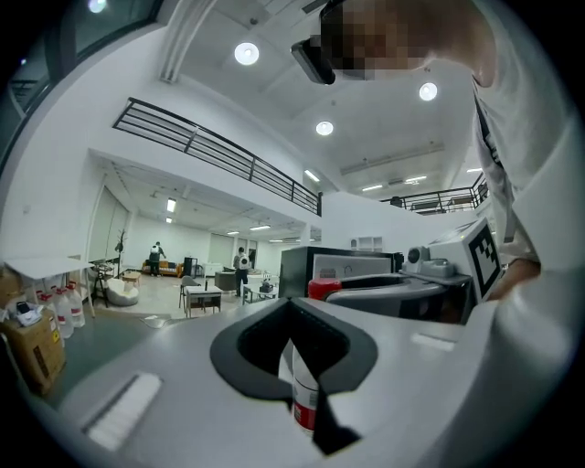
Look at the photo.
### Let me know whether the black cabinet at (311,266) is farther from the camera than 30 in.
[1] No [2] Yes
[1]

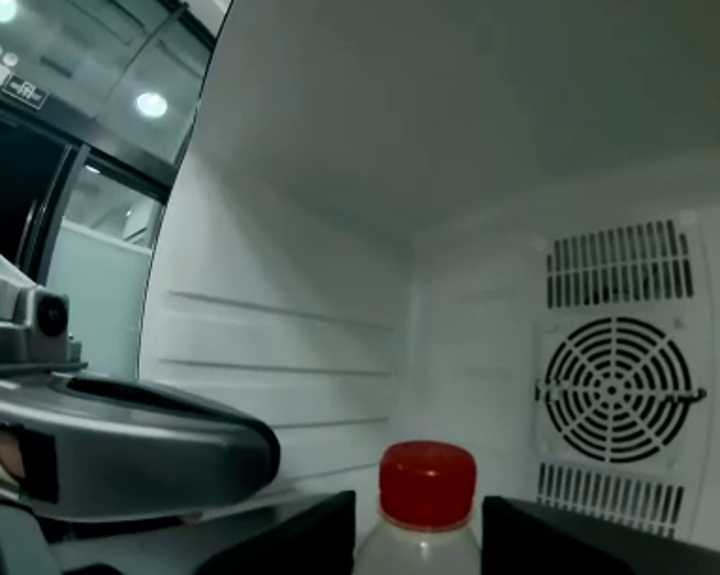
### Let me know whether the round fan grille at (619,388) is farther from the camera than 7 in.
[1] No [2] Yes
[1]

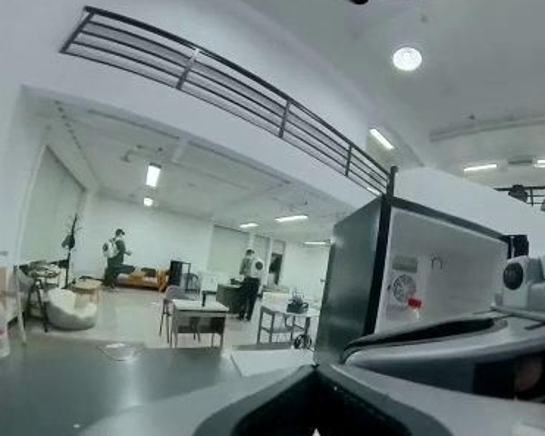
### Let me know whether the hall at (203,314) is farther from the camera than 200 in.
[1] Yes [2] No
[2]

